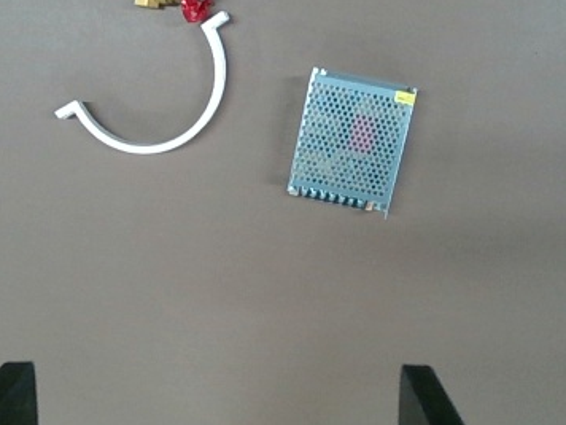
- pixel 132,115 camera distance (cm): 62.5
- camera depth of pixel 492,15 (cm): 59.6
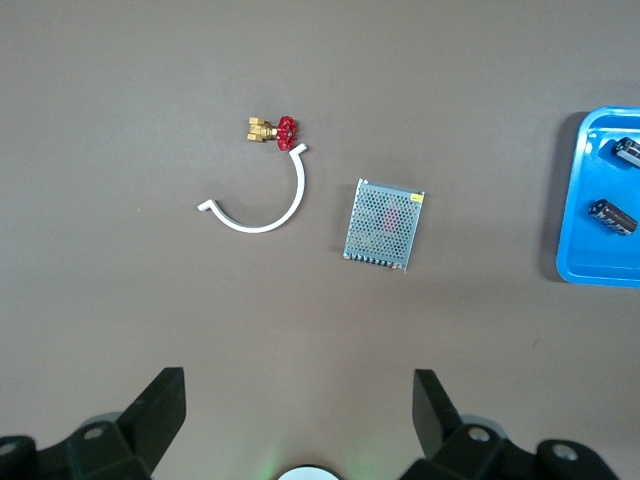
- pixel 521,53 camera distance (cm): 57.3
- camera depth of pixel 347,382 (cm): 68.1
